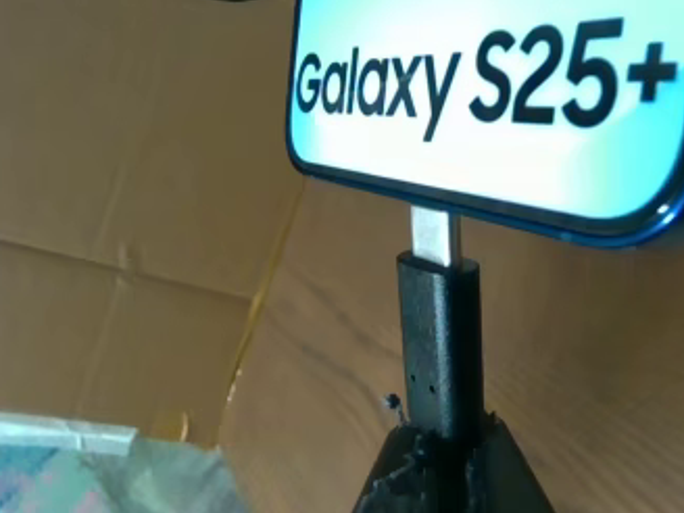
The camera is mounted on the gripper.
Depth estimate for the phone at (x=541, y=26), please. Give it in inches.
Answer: 2.4 inches.
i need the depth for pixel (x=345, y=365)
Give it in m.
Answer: 0.679 meters.
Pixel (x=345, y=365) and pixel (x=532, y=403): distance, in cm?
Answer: 27.3 centimeters.
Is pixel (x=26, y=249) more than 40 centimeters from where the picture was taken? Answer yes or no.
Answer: Yes.
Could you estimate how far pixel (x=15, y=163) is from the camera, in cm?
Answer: 80.2 centimeters.
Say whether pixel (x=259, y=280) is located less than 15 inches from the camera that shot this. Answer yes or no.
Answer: No.
